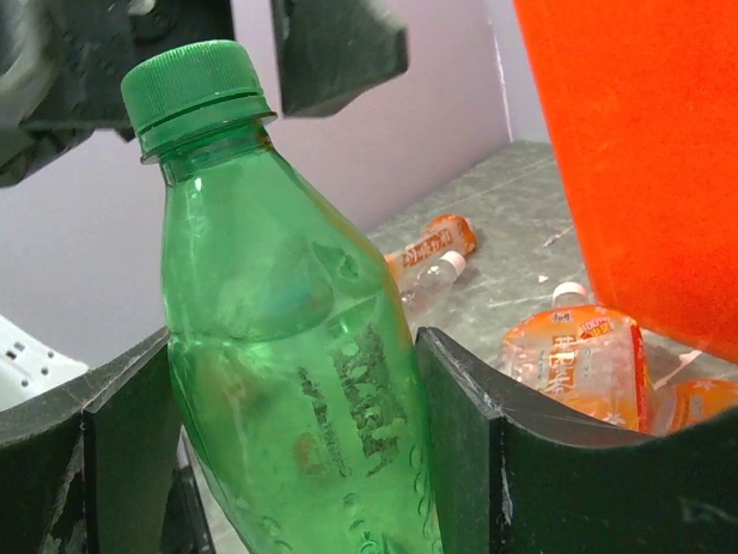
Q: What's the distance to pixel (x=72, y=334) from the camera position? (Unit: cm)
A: 70.2 centimeters, roughly.
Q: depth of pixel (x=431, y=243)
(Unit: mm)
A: The depth is 643 millimeters.
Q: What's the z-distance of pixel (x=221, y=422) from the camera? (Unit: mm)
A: Pixel (x=221, y=422) sits about 104 millimeters away.
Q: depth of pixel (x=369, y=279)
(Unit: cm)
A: Depth: 11.1 centimeters.
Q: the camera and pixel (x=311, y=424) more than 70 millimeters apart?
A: Yep.
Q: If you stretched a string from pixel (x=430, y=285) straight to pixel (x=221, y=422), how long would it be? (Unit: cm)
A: They're about 52.7 centimeters apart.
